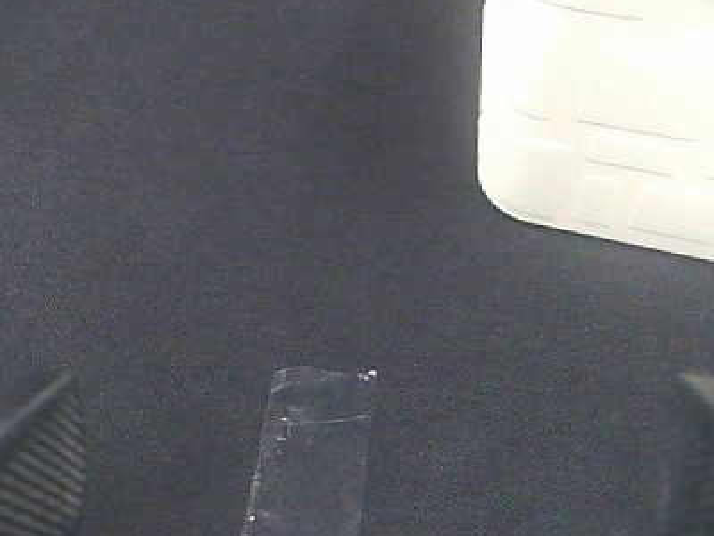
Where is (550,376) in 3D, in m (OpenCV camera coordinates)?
(0.082, 0.046, 0.382)

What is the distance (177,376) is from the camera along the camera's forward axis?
1.261ft

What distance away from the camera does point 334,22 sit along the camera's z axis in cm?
51.9

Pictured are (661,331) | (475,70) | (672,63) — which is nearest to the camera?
(672,63)

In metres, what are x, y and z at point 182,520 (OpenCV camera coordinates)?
(-0.066, 0.095, 0.349)

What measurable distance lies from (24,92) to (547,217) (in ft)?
0.95

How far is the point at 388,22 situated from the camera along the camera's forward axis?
1.701ft

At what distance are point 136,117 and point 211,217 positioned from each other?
83 mm

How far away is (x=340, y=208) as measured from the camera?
437 millimetres

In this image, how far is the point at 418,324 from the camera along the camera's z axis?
0.40 m

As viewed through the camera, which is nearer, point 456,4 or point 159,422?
point 159,422

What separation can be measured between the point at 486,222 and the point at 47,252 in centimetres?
20.8

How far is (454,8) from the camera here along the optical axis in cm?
52.5

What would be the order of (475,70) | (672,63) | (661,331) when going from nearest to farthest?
(672,63) → (661,331) → (475,70)

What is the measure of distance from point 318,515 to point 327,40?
10.90 inches

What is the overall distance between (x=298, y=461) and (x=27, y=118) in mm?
245

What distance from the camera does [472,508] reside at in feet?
1.15

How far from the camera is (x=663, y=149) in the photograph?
0.35 metres

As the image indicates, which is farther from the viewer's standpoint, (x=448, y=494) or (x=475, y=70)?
(x=475, y=70)

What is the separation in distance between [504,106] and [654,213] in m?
0.08

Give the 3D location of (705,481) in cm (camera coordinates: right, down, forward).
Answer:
(4.0, 2.5, 10.5)

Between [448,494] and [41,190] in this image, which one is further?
[41,190]

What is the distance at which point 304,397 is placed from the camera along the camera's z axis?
377 mm
